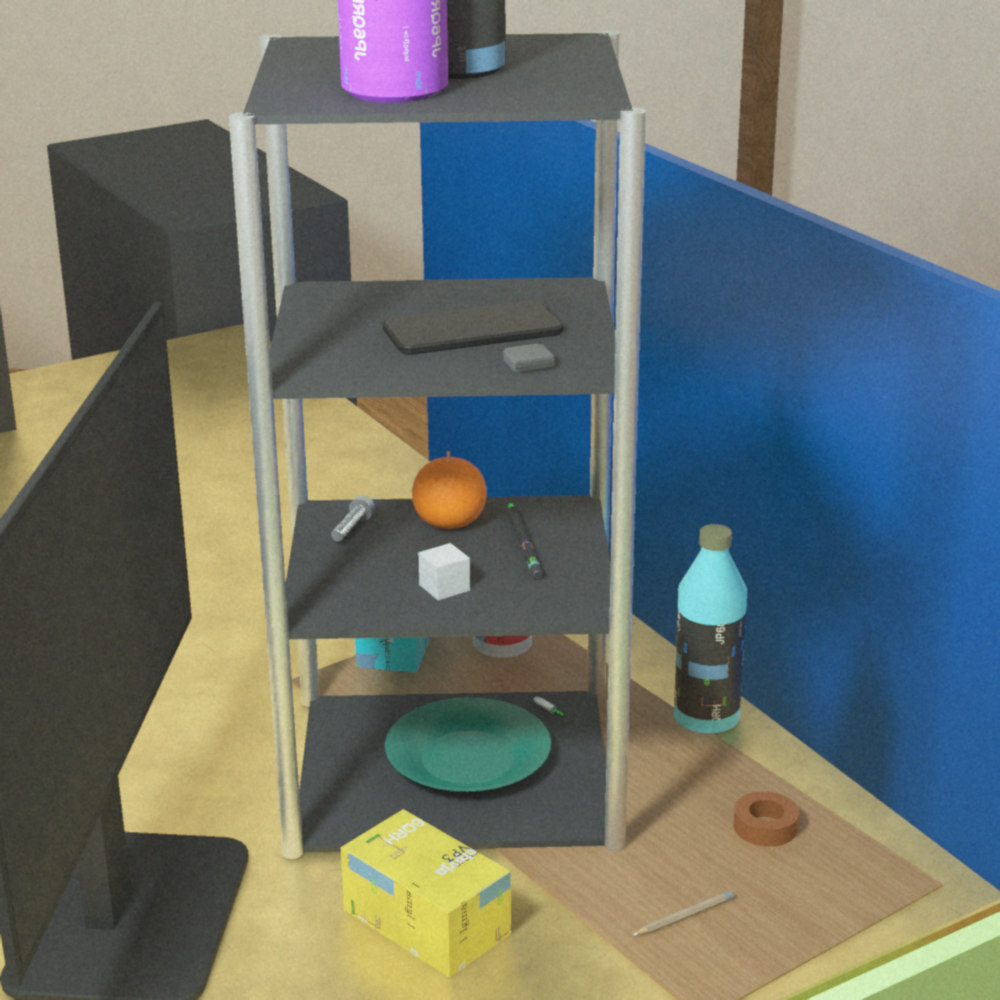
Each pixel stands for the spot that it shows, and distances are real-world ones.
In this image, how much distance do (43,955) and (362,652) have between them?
51.7 centimetres

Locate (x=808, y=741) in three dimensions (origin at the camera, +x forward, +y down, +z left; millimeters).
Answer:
(2420, 306, -390)

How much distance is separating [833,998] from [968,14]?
9.933ft

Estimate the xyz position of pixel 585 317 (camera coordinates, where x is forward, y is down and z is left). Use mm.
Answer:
(1657, -158, -74)

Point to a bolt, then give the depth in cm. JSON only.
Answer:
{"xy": [355, 515], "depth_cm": 177.7}

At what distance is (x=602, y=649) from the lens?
6.284 feet

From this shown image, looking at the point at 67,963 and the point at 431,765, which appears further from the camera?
the point at 431,765

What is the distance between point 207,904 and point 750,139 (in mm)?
2613

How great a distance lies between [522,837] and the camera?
172.9cm

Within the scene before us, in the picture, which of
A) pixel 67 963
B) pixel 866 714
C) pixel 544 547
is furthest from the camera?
pixel 866 714

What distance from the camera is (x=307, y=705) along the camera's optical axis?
1.94m

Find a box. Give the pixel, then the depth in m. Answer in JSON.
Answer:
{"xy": [426, 892], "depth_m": 1.566}

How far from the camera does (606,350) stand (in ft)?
5.22

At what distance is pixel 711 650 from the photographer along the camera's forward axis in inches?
72.65

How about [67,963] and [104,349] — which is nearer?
[67,963]

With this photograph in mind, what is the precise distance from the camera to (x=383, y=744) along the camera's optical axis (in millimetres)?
1863

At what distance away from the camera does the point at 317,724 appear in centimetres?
189.5

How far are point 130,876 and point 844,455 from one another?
3.212 ft

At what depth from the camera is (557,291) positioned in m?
1.71
